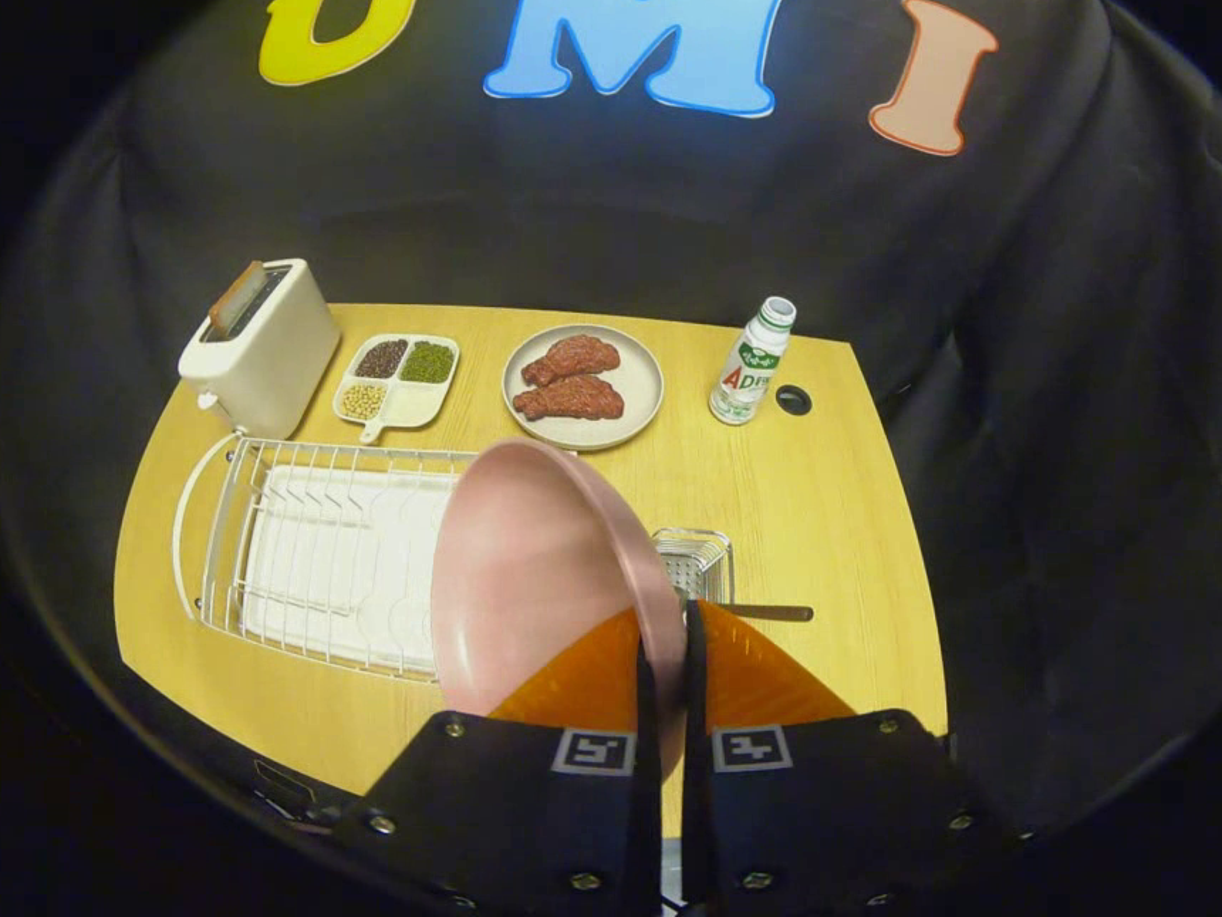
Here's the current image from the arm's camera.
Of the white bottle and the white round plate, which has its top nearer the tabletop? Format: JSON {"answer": "white round plate"}
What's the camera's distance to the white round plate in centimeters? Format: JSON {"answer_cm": 60.6}
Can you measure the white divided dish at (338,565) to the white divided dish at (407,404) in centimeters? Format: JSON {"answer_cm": 24.2}
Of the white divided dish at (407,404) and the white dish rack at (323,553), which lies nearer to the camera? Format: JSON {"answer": "white dish rack"}
